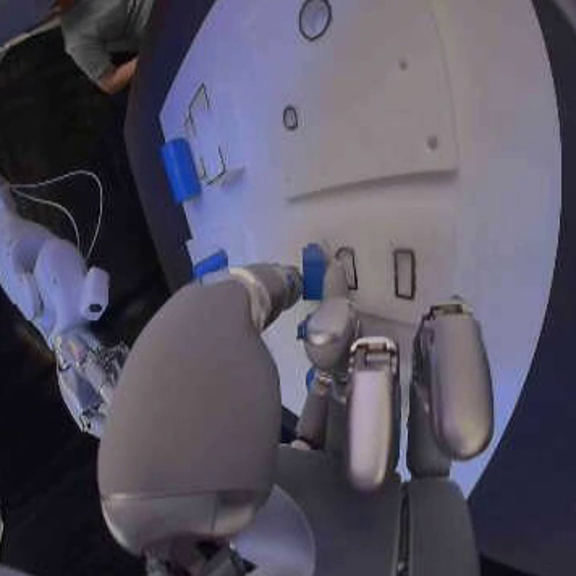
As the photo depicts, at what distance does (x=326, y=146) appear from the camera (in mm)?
117

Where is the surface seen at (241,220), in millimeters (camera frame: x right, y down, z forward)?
(-43, -51, 202)

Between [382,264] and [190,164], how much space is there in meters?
0.217

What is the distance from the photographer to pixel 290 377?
0.251m

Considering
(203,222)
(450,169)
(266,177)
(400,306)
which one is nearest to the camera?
(450,169)

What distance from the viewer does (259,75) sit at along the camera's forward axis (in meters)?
0.129

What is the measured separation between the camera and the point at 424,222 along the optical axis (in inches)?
3.81

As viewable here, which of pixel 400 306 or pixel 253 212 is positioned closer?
pixel 400 306

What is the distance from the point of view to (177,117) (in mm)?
225

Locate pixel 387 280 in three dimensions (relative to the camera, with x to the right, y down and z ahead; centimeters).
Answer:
(5.6, -0.4, 11.9)

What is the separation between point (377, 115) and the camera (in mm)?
92

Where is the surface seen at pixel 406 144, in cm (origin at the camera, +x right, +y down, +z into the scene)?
(5.5, -5.5, 8.8)

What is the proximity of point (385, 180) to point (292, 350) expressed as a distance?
0.163m

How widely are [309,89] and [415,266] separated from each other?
9.8 cm

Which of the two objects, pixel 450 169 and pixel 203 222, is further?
pixel 203 222

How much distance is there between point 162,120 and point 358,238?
306 millimetres

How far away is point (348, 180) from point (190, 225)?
0.244m

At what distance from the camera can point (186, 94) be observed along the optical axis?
0.645 feet

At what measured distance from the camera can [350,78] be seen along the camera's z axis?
0.307ft

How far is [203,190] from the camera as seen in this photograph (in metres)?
0.235

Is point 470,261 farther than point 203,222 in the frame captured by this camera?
No

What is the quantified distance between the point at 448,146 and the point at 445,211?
0.99 inches

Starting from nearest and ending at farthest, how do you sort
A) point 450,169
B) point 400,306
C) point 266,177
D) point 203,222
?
point 450,169
point 400,306
point 266,177
point 203,222
